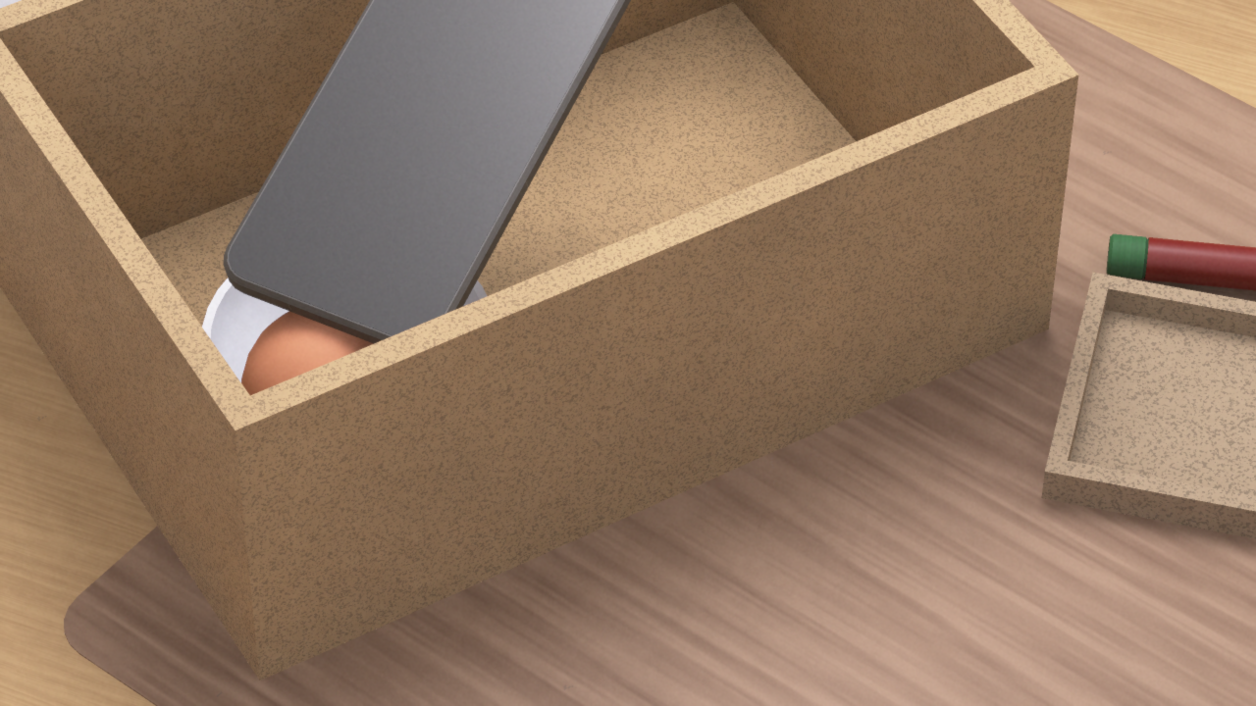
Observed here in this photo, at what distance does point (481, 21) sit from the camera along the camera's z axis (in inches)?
52.57

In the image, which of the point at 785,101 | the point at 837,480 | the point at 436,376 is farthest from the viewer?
the point at 785,101

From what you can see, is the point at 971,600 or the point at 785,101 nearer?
the point at 971,600

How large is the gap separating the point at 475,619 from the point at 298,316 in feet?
0.37

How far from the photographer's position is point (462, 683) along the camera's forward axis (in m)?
1.31

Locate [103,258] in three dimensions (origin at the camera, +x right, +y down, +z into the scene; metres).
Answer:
(-0.162, -0.029, 1.279)

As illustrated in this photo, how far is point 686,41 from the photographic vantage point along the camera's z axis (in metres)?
1.50

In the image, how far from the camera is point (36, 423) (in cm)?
138.0

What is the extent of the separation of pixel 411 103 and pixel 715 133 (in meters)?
0.18

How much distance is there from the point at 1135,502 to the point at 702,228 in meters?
0.18

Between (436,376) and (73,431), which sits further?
(73,431)

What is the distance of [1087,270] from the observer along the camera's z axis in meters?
1.43

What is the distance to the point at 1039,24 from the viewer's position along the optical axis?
151.1 cm

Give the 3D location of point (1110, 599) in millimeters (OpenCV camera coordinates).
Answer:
(155, 79, 1331)

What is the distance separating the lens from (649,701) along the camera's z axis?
130.3 cm

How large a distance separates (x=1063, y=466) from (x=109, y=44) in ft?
1.12

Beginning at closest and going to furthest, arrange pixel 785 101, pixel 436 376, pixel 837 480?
pixel 436 376 → pixel 837 480 → pixel 785 101

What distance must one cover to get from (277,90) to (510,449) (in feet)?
0.63

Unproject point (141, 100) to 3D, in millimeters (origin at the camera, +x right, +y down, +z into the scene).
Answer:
(-163, -84, 1387)

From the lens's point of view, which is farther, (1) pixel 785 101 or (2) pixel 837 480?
(1) pixel 785 101

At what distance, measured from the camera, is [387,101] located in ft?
4.34

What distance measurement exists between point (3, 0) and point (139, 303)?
1.35m

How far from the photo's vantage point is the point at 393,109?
4.338ft
